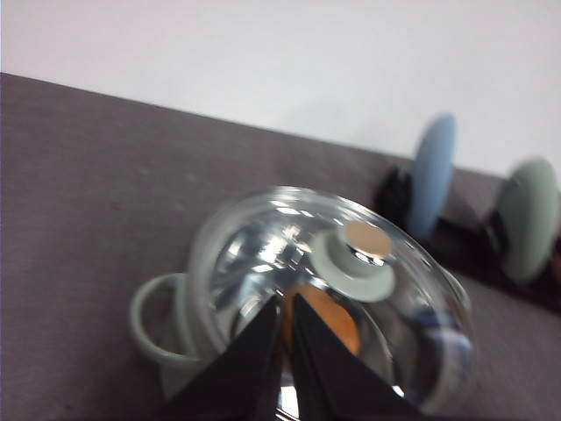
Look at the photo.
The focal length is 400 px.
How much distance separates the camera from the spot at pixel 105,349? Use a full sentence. The picture puts the spot at pixel 105,349 at a depth of 368 millimetres.
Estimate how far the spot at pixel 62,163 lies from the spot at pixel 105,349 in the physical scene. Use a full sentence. The 3D distance between the spot at pixel 105,349 and the spot at pixel 62,163 comes to 288 millimetres.
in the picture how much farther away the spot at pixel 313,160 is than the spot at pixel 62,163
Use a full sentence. Measured from the camera, the spot at pixel 313,160 sits behind the spot at pixel 62,163 by 238 millimetres.
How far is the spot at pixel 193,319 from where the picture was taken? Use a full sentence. The camera depth at the spot at pixel 193,319 is 267 millimetres.
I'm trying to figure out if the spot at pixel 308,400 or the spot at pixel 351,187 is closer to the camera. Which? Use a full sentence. Depth-wise, of the spot at pixel 308,400 and the spot at pixel 351,187, the nearer is the spot at pixel 308,400.
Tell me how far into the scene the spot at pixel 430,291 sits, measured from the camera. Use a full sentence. From where the picture was taken, the spot at pixel 430,291 is about 382 millimetres away.
